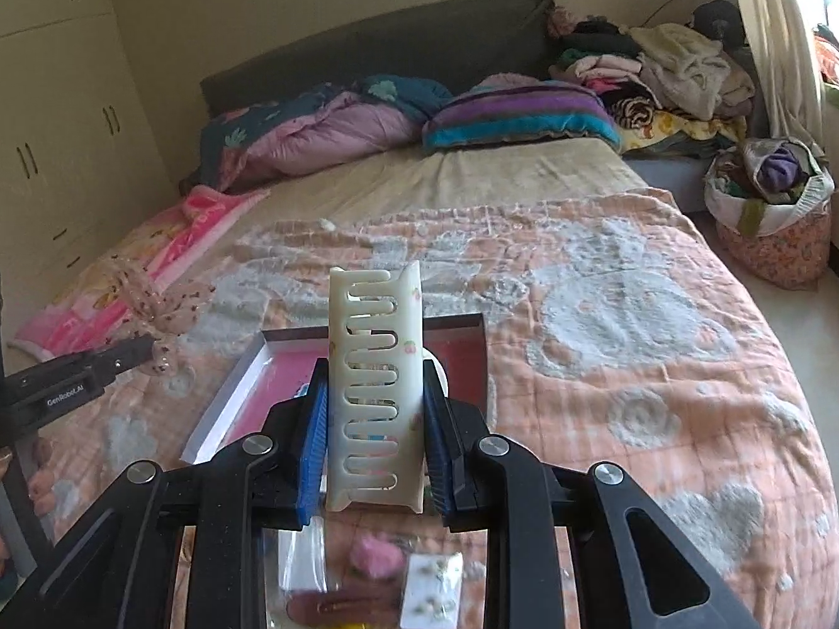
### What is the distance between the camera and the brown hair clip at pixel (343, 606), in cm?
20.6

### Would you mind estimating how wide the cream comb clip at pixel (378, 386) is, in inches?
1.0

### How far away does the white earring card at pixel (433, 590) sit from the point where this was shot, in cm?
20.6

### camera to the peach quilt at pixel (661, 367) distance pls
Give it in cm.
30.9

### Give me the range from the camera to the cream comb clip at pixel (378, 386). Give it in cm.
10.5

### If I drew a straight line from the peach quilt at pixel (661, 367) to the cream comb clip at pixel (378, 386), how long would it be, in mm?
364

